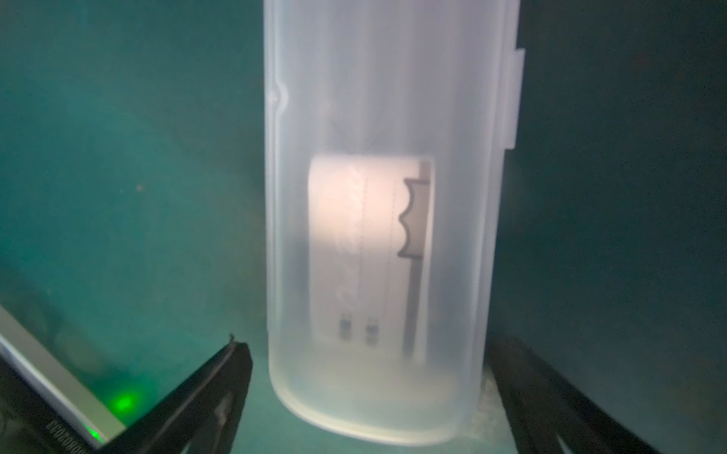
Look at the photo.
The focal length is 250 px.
- The spot at pixel <632, 205> vs the spot at pixel <88, 383>: is the first one nearer the camera?
- yes
- Find the depth of the spot at pixel <393, 111>. Roughly is fine.
- 0.09 m
- The spot at pixel <498, 418> is how far from the camera? Roughly is fine.
- 0.10 m
- Depth reading at the spot at pixel <514, 327>? Roughly is fine.
- 0.09 m
- What's the distance to the spot at pixel <65, 319> from the camera position? Roughly is fine.
- 0.12 m
- Kindly provide the distance between the spot at pixel <514, 327> and the spot at pixel <265, 247>. Roughly is fine.
- 0.10 m
